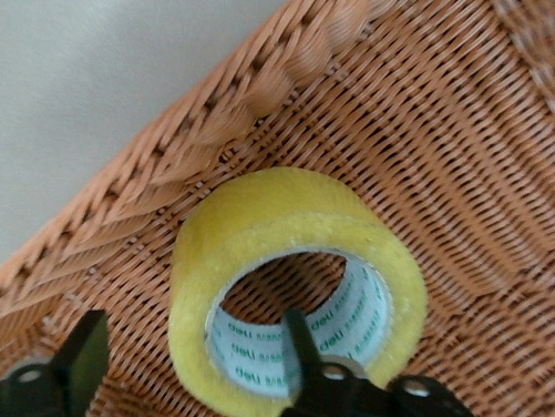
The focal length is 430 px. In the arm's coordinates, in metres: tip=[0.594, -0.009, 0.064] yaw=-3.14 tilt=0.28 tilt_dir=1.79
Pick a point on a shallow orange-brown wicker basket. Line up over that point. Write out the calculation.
Shallow orange-brown wicker basket: at (307, 51)
Going straight down, the gripper lands at: (194, 329)
Error right in the picture ~ 0.043 m
Error up in the picture ~ 0.101 m
Picture right, in the arm's axes = (cos(yaw), sin(yaw)) = (cos(-3.14), sin(-3.14)) = (-1.000, -0.002)
Picture up, in the arm's axes = (-sin(yaw), cos(yaw)) = (0.002, -1.000)
Move = error right * picture right + error up * picture up = 0.043 * (-1.000, -0.002) + 0.101 * (0.002, -1.000) = (-0.043, -0.101) m
New position = tip + move = (0.594, -0.009) + (-0.043, -0.101) = (0.551, -0.110) m
Distance to move = sqrt((-0.043)**2 + (-0.101)**2) = 0.110 m
Lined up already (within 0.02 m)? 0.110 >= 0.02, so no
